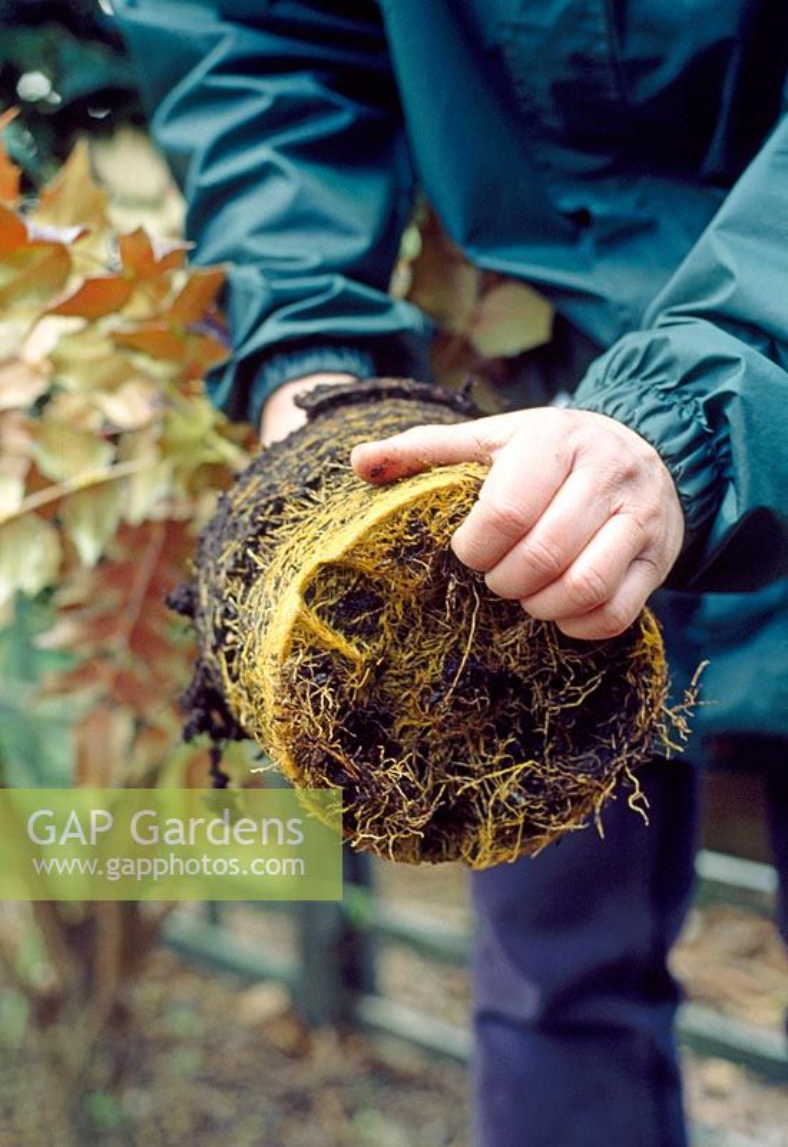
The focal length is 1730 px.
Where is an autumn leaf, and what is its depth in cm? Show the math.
Location: (73, 195)
Endpoints: (65, 225), (86, 141)
Apparent size = √((86 - 65)² + (225 - 141)²) = 87 px
True size ≈ 5.0 cm
Distance from the camera = focal length × true size / apparent size = 1730 × 5.0 / 87 = 99.4 cm
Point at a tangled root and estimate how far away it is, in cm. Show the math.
Location: (404, 651)
Endpoints: (237, 483), (580, 823)
Apparent size = √((580 - 237)² + (823 - 483)²) = 483 px
True size ≈ 21.0 cm
Distance from the camera = focal length × true size / apparent size = 1730 × 21.0 / 483 = 75.2 cm
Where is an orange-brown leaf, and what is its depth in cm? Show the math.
Location: (95, 297)
Endpoints: (47, 313), (132, 286)
Apparent size = √((132 - 47)² + (313 - 286)²) = 89 px
True size ≈ 4.8 cm
Distance from the camera = focal length × true size / apparent size = 1730 × 4.8 / 89 = 93.3 cm
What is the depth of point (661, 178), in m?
0.920
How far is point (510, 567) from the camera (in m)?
0.696
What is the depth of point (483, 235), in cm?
95.5
